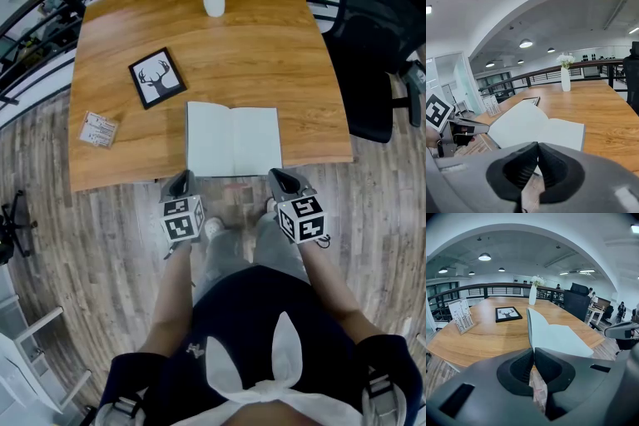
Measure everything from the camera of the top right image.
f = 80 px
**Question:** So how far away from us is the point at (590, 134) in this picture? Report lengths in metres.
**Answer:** The image puts the point at (590, 134) at a depth of 0.22 m.

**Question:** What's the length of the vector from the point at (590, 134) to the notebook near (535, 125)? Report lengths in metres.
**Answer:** The 3D distance between the point at (590, 134) and the notebook near (535, 125) comes to 0.20 m.

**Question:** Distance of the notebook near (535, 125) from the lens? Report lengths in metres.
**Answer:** The notebook near (535, 125) is at a depth of 0.30 m.

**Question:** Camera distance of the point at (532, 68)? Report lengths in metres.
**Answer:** The camera's distance to the point at (532, 68) comes out to 6.29 m.

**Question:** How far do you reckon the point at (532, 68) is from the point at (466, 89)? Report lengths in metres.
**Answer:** The straight-line distance between the point at (532, 68) and the point at (466, 89) is 5.11 m.

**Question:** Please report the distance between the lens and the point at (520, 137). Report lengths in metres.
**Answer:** Along the camera's viewing axis, the point at (520, 137) is 0.26 m out.

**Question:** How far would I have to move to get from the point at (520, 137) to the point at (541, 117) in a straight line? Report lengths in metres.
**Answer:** In the real scene, the point at (520, 137) and the point at (541, 117) are separated by 0.12 m, point to point.

